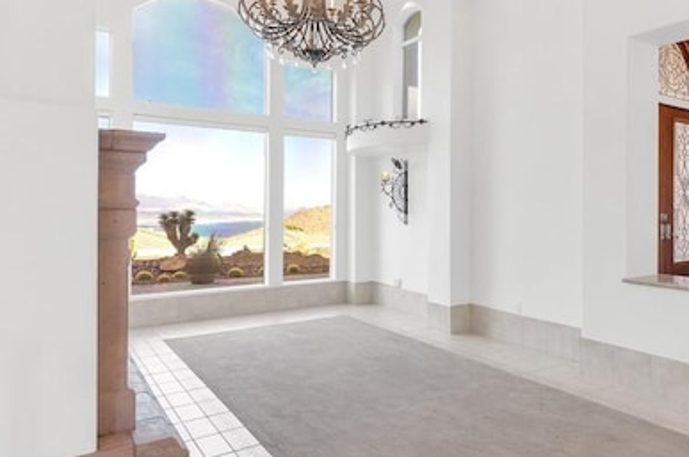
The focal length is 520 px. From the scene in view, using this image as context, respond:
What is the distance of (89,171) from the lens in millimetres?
2198

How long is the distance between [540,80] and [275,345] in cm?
381

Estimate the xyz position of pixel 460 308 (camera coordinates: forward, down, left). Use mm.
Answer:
(5842, 909, -1342)

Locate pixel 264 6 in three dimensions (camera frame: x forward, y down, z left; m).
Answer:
(3.96, -1.67, 0.57)

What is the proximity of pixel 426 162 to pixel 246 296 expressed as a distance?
296 centimetres

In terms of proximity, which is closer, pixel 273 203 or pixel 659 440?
pixel 659 440

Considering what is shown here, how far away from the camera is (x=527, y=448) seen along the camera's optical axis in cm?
299

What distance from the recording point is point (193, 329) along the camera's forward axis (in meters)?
6.36

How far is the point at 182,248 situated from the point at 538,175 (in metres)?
4.49

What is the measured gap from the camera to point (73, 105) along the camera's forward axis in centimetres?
218

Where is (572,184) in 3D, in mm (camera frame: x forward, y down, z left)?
(4671, -424, -2174)

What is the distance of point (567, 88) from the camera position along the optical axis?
470 cm

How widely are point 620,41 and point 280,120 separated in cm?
465

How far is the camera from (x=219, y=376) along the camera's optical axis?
4.60 meters

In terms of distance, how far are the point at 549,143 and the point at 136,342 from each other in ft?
15.5

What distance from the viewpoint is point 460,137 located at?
583cm

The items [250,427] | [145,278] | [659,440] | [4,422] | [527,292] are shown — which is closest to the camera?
[4,422]

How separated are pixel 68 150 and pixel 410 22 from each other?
5.93 metres

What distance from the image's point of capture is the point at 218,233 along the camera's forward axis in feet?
23.4

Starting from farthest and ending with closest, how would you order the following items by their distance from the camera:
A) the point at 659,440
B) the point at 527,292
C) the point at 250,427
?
the point at 527,292 > the point at 250,427 > the point at 659,440

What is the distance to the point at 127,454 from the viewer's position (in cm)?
231

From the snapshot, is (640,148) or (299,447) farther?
(640,148)

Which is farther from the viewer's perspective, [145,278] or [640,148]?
[145,278]
